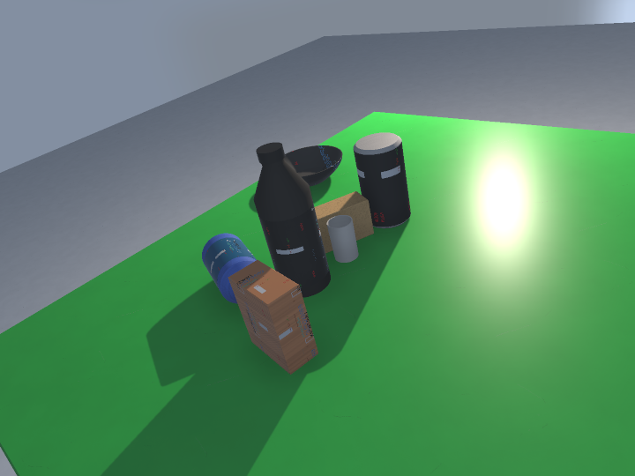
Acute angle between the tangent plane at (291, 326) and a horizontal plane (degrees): 90
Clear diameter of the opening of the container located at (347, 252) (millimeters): 31
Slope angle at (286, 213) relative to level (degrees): 90
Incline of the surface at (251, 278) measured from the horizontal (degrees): 0
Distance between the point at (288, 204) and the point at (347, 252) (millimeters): 137
